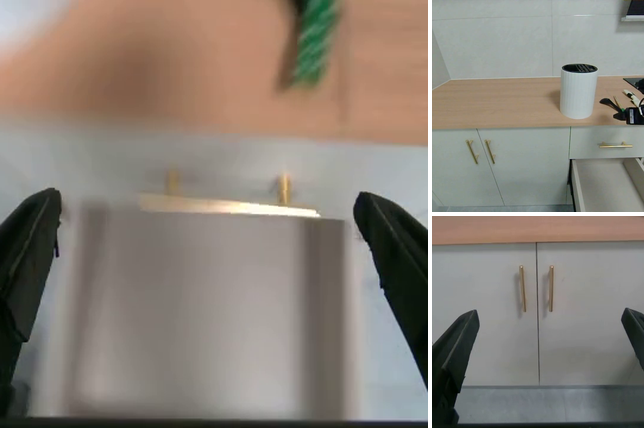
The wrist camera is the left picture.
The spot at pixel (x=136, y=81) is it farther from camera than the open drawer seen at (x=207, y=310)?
no
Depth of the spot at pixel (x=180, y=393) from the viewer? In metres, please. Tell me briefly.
Looks like 0.55 metres.
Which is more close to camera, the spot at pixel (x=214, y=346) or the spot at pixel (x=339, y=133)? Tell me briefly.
The spot at pixel (x=339, y=133) sits closer.
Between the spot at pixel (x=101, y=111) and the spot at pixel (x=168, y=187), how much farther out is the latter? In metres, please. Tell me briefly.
Close to 0.13 metres.
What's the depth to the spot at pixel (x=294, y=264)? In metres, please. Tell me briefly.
Depth: 0.59 metres.
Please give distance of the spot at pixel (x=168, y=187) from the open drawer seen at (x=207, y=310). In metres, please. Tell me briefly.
Close to 0.29 metres.
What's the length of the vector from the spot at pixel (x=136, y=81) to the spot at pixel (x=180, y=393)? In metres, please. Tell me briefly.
0.47 metres
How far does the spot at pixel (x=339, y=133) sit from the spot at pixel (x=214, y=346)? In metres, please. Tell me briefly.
About 0.43 metres, straight-line.
